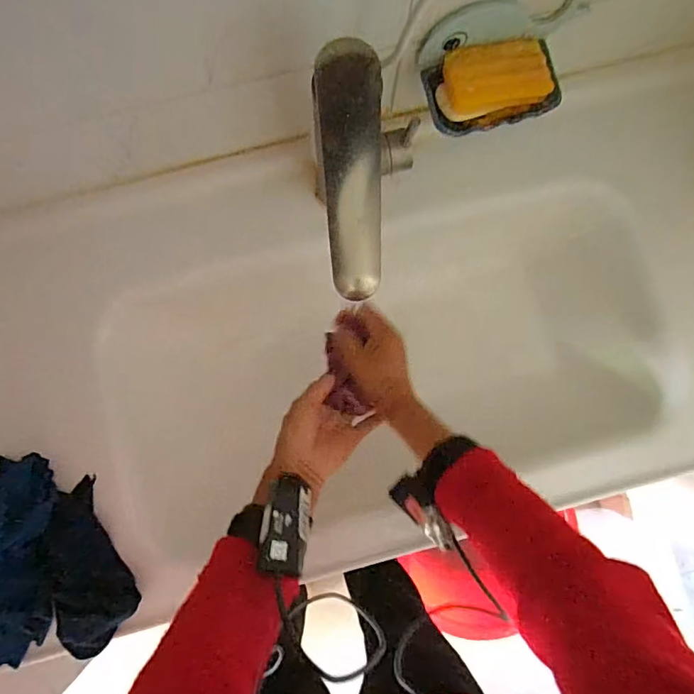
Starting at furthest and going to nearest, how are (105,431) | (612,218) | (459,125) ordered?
(612,218), (105,431), (459,125)

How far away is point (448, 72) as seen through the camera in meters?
0.452

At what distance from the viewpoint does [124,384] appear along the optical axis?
556 mm

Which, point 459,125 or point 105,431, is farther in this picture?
point 105,431

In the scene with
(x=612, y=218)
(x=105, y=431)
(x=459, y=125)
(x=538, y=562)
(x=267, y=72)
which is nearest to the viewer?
(x=538, y=562)

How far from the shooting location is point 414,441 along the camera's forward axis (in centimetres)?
45.9

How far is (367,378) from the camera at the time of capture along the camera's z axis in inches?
19.27

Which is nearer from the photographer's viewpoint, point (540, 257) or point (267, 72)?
point (267, 72)

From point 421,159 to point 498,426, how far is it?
0.363 meters

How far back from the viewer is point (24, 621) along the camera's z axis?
1.556ft

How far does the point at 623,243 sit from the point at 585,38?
0.298m

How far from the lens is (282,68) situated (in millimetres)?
436

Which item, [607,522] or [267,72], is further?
[607,522]

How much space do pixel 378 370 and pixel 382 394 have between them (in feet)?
0.081

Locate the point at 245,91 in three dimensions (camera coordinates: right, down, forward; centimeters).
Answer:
(-9.3, -23.6, 44.7)

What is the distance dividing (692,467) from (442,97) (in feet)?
1.532

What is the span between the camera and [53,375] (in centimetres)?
54.2

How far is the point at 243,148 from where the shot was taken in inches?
21.41

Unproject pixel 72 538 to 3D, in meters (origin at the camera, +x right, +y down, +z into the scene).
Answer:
(-0.287, 0.200, 0.504)

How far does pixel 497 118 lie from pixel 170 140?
1.080 ft

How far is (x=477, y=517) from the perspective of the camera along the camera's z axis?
0.385 metres

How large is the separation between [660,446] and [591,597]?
0.324 metres

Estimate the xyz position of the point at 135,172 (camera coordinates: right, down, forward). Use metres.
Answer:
(-0.230, -0.190, 0.526)
